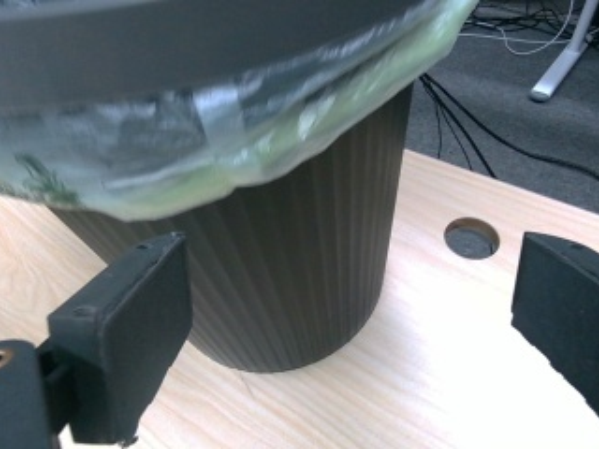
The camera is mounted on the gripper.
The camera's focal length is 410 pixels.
[INFO] the surface at x=75, y=305 depth (cm): 7
[INFO] camera range to the surface at x=246, y=36 (cm): 10
[INFO] real distance the surface at x=178, y=290 to the surface at x=476, y=124 (cm): 150
[INFO] viewer distance to the surface at x=536, y=390 (cm): 28
[INFO] more distant of the surface at x=476, y=124 / the surface at x=178, y=290: surface at x=476, y=124
